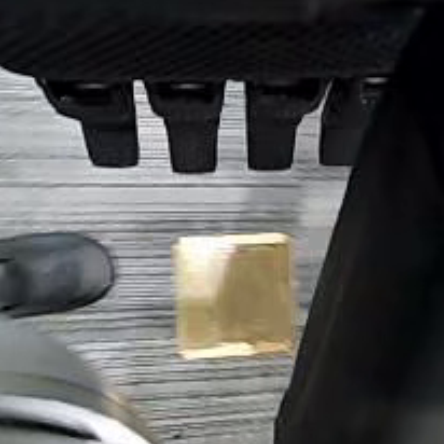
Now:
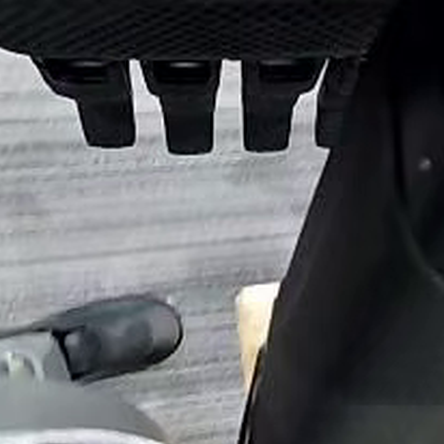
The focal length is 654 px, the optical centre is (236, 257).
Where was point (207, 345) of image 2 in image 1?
[141, 292]
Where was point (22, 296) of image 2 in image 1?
out of view
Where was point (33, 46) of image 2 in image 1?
on the gripper
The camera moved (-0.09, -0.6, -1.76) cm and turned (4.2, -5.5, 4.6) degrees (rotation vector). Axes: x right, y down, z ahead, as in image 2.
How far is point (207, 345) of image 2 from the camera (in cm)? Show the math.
In image 1: (141, 292)
Lens distortion: small
With the camera's turn undone = (141, 292) rotated by (-4.2, 5.5, -4.6) degrees = (209, 345)
Shift in x = 209 - 207 = 2 px, too small to triangulate
Depth ≈ 59.5 cm
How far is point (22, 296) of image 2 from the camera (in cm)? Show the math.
In image 1: out of view, so can't triangulate
Depth ≈ 56.7 cm
